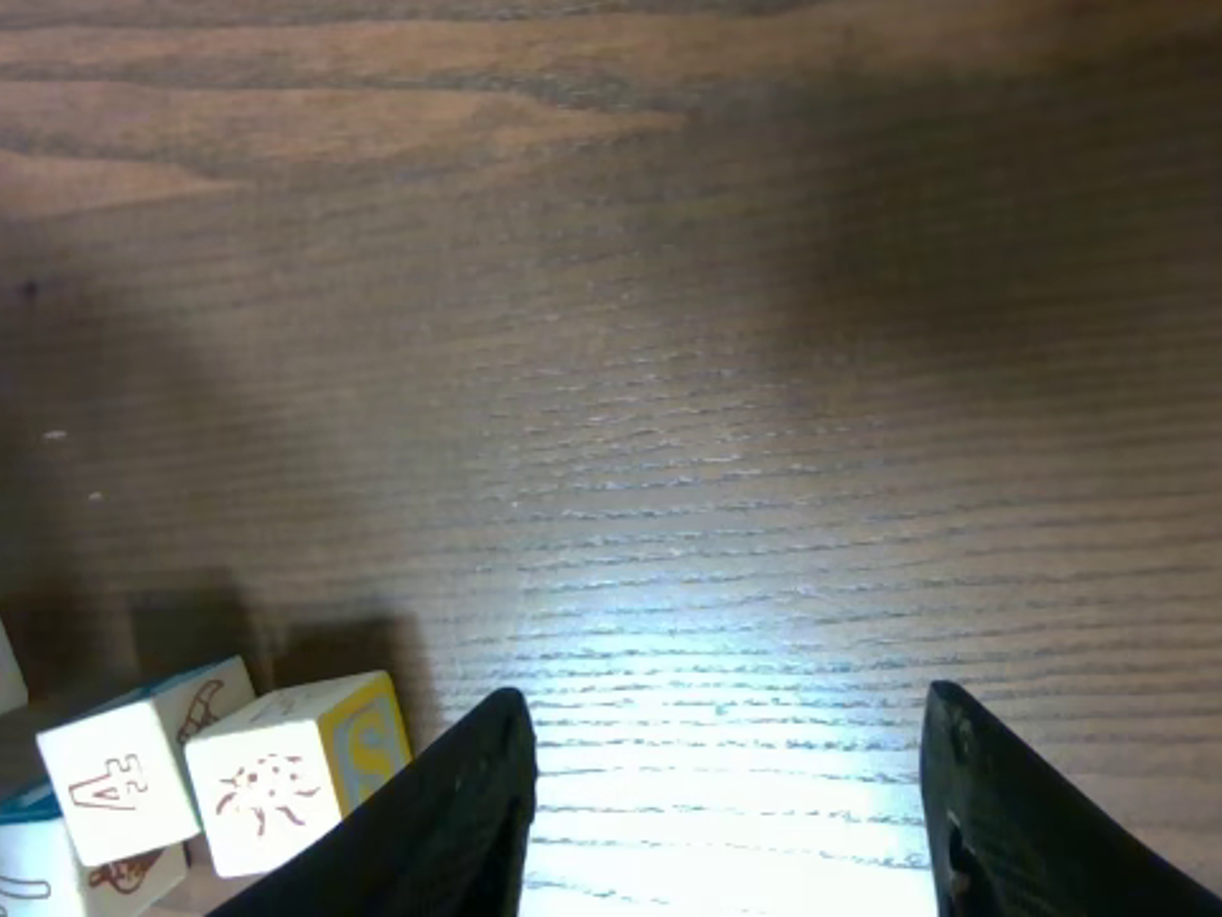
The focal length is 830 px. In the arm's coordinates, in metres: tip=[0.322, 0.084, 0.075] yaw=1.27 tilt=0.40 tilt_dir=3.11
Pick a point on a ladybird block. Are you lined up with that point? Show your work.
Ladybird block: at (304, 752)
Where the gripper would land: (759, 597)
Error right in the image ≈ -0.090 m
Error up in the image ≈ -0.028 m
Image right, in the arm's axes = (cos(yaw), sin(yaw)) = (cos(1.27), sin(1.27)) = (0.296, 0.955)
Image up, in the arm's axes = (-sin(yaw), cos(yaw)) = (-0.955, 0.296)
Move = error right · image right + error up · image up = -0.090 · (0.296, 0.955) + (-0.028) · (-0.955, 0.296) = (0.000, -0.094) m
Goal = tip + move = (0.322, 0.084) + (0.000, -0.094) = (0.322, -0.010) m
Length of the move = √(0.000² + (-0.094)²) = 0.094 m
Lined up (within 0.02 m)? 0.094 ≥ 0.02, so no
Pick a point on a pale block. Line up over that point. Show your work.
Pale block: at (113, 755)
Where the gripper would land: (759, 597)
Error right in the image ≈ -0.134 m
Error up in the image ≈ -0.032 m
Image right, in the arm's axes = (cos(yaw), sin(yaw)) = (cos(1.27), sin(1.27)) = (0.296, 0.955)
Image up, in the arm's axes = (-sin(yaw), cos(yaw)) = (-0.955, 0.296)
Move = error right · image right + error up · image up = -0.134 · (0.296, 0.955) + (-0.032) · (-0.955, 0.296) = (-0.009, -0.137) m
Goal = tip + move = (0.322, 0.084) + (-0.009, -0.137) = (0.313, -0.053) m
Length of the move = √((-0.009)² + (-0.137)²) = 0.137 m
Lined up to begin with (within 0.02 m)? 0.137 ≥ 0.02, so no
